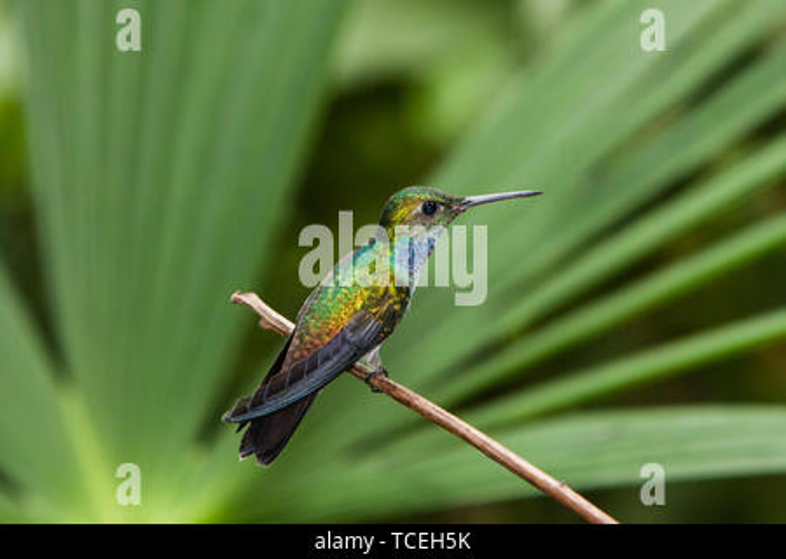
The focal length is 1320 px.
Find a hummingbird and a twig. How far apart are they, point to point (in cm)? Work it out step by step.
Hummingbird: at (348, 317), depth ≈ 30.4 cm
Twig: at (448, 421), depth ≈ 27.9 cm
Gap across the image ≈ 3.1 cm
Depth gap = 30.4 − 27.9 = 2.5 cm
Distance = √(gap across the image² + depth gap²) = √(3.1² + 2.5²) = 4.0 cm
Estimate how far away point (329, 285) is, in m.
0.307
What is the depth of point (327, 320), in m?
0.304
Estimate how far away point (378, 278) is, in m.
0.303
